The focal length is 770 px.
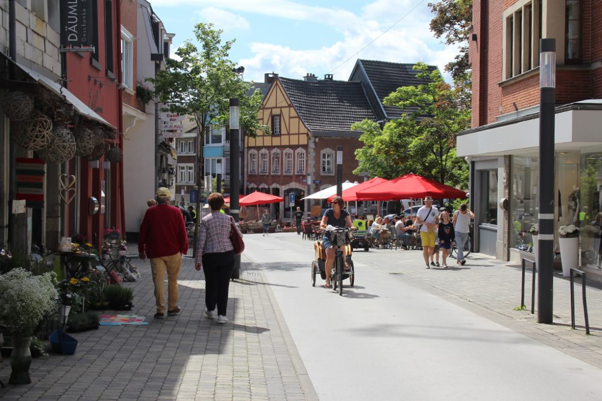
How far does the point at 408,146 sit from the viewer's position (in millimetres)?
34750

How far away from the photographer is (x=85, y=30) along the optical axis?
41.0ft

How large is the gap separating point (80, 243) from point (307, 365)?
21.3ft

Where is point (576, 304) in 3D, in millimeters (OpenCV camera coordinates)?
(4369, 1652, 12156)

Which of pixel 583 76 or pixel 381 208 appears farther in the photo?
pixel 381 208

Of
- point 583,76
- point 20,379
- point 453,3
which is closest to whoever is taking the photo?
point 20,379

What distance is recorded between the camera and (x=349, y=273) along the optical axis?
14000mm

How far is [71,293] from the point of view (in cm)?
859

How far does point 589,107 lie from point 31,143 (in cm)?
1020

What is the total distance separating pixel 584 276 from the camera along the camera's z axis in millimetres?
9195

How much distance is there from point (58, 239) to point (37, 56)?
3.35 m

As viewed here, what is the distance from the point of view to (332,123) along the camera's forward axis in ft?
197

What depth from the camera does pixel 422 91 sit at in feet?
118

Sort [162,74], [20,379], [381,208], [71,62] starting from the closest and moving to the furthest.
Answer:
[20,379], [71,62], [162,74], [381,208]

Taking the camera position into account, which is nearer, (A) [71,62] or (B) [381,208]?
(A) [71,62]

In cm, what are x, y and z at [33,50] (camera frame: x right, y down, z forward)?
(-387, -217, 1109)

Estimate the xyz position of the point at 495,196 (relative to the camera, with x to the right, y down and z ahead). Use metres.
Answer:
(5.61, -0.12, 22.09)

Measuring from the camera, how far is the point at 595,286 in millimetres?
14789

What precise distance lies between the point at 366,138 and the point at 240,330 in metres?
31.7

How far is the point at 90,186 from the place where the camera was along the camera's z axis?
52.7ft

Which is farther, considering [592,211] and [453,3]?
[453,3]

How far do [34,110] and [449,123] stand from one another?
2686 centimetres

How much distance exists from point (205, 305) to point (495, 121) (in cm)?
1285
